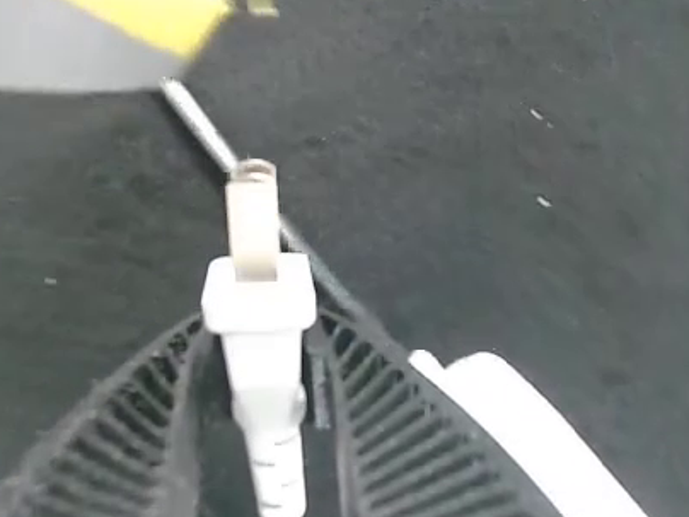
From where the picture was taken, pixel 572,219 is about 18.8 cm away.
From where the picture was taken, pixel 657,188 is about 19.8 cm away.
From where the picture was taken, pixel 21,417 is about 14.5 cm away.
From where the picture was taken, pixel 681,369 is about 18.6 cm away.
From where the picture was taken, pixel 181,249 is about 16.1 cm away.
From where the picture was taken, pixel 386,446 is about 9.6 cm away.
